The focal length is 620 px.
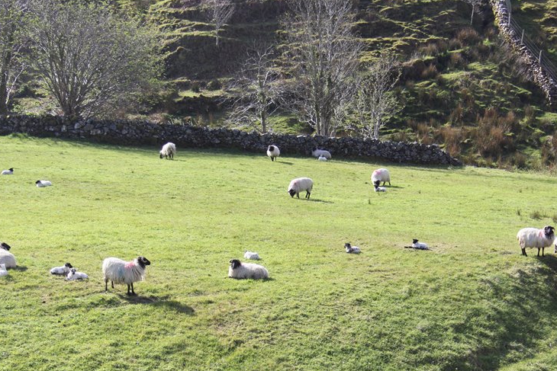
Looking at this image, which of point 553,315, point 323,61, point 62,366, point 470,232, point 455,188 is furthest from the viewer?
point 323,61

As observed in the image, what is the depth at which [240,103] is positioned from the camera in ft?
203

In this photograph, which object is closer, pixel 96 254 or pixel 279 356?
pixel 279 356

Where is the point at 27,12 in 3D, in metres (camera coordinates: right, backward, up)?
(-17.42, -44.37, 12.03)

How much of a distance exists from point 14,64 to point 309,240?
128 feet

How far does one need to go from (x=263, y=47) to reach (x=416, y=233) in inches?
2050

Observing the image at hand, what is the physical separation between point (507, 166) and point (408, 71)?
2201 cm

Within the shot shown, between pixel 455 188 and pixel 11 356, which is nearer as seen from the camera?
pixel 11 356

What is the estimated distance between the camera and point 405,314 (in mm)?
15430

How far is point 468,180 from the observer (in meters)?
35.0

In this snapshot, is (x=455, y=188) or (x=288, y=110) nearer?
(x=455, y=188)

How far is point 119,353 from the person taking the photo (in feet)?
42.1

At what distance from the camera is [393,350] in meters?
14.1

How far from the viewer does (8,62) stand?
45.7 metres

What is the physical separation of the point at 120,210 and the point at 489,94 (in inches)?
1853

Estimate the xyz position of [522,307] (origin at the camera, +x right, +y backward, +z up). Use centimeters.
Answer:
(655, -1642, -328)

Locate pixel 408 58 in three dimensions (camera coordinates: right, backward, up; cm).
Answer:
(1407, -6735, 1376)

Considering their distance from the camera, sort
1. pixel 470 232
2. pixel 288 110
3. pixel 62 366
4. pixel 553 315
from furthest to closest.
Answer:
1. pixel 288 110
2. pixel 470 232
3. pixel 553 315
4. pixel 62 366

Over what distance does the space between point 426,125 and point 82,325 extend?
159ft

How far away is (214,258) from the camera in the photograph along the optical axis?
17898 millimetres

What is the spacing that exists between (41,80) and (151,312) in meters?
57.1

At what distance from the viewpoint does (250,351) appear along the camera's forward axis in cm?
1336

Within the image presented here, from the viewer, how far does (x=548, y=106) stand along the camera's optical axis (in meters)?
59.0
